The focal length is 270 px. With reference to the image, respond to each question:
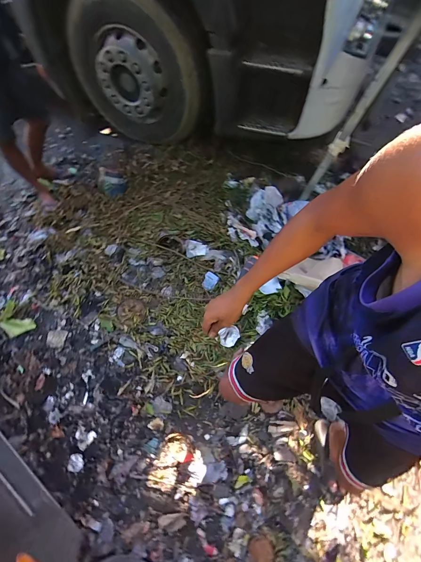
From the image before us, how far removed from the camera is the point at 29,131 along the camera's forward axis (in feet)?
4.848

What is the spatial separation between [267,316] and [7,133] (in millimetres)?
1641

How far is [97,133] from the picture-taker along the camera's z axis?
2278 millimetres

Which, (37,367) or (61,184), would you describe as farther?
(61,184)

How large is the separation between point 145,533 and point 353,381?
99.8 cm

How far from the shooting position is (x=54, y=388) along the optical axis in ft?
4.151

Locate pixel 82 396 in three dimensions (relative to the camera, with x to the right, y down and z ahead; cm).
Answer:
(-58.4, 52.6, 125.2)

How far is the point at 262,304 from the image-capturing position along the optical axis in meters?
1.383

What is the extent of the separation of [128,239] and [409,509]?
180.1cm

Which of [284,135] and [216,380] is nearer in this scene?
[216,380]

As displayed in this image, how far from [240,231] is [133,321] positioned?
799 mm

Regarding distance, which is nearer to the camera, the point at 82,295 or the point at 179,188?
the point at 82,295

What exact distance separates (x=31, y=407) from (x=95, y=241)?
0.914m

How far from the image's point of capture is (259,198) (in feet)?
5.695

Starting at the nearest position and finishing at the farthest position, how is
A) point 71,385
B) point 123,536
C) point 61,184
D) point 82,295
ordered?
point 123,536
point 71,385
point 82,295
point 61,184

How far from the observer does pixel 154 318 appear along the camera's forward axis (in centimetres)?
143.7

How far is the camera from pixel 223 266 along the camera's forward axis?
152.9cm

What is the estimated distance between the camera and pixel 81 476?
109.4cm

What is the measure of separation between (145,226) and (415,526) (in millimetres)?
1868

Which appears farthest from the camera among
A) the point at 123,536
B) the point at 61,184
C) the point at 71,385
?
the point at 61,184

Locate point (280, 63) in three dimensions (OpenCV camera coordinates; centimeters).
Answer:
(39.2, -120.9, 152.4)

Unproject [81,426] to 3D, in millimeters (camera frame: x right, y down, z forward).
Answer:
(-557, 630, 1183)

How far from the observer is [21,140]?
4.855 ft
